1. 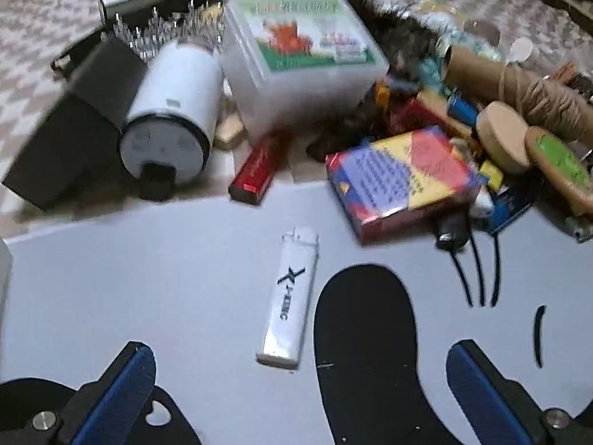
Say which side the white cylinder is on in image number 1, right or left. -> left
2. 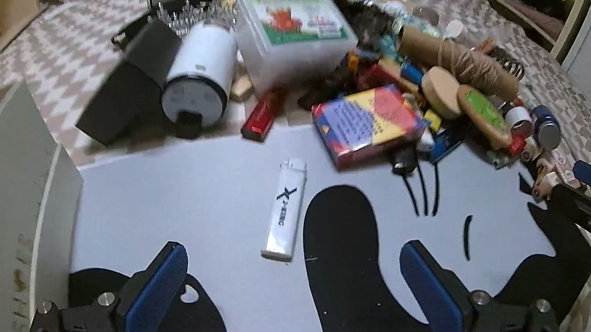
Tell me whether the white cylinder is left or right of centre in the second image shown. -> left
